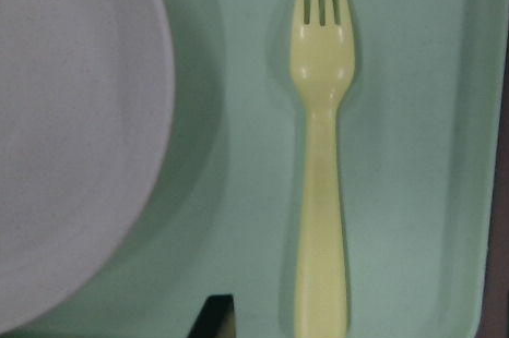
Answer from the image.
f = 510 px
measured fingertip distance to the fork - 9.5 cm.
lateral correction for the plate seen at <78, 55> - Left.
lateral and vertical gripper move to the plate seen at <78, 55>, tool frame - 11.3 cm to the left and 8.2 cm up.
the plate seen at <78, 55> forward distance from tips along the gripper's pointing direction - 4.9 cm.
